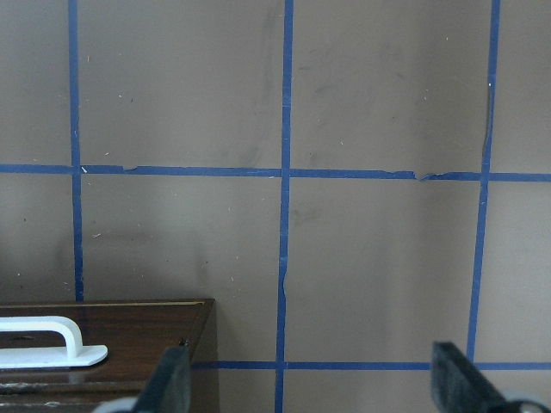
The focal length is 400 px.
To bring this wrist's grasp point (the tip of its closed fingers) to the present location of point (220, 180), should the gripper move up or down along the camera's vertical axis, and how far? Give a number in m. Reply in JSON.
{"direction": "up", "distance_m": 0.090}

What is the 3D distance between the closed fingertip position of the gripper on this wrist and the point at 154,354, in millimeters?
248

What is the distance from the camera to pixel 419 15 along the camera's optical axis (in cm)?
45.2

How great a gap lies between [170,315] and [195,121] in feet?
0.722

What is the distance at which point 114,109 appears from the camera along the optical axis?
45.7cm

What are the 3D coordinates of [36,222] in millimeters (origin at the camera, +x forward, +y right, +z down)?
(470, -282, 17)

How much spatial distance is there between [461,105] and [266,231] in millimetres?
271

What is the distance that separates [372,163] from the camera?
470 millimetres

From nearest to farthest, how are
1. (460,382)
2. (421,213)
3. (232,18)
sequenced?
(460,382) < (232,18) < (421,213)

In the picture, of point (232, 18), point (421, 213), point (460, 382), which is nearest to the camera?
point (460, 382)

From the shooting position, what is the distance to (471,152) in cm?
47.0

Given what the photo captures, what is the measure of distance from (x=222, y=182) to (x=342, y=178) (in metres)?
0.141

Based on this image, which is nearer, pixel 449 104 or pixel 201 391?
pixel 449 104

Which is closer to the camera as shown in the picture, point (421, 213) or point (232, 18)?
point (232, 18)

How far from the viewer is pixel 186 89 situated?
17.96 inches

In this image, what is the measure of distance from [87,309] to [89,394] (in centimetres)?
18.0

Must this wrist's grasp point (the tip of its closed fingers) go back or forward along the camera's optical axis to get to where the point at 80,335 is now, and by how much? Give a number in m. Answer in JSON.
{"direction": "forward", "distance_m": 0.203}

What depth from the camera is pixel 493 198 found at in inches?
18.78

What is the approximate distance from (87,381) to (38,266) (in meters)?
0.217

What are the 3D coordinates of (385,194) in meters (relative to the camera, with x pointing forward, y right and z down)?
(0.474, 0.129, -0.017)

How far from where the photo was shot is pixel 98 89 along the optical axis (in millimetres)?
454

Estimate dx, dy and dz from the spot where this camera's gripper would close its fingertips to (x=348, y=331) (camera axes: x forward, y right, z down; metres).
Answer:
(0.332, 0.076, 0.095)

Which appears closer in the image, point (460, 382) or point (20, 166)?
point (460, 382)

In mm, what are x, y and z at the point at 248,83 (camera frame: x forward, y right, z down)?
(457, -32, -143)

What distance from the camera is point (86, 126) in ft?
1.505

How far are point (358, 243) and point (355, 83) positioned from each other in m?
0.187

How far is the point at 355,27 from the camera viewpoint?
1.482 ft
